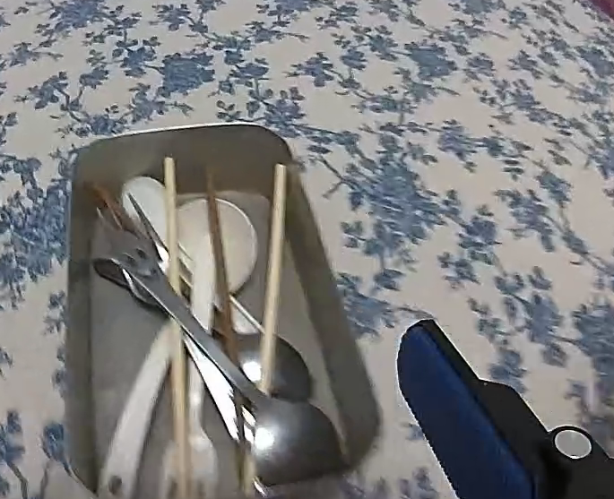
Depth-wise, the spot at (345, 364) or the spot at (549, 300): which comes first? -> The closer one is the spot at (345, 364).
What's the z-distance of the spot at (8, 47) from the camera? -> Around 0.450 m.
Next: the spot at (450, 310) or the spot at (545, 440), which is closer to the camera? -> The spot at (545, 440) is the nearer one.
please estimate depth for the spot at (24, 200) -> That's 0.330 m.
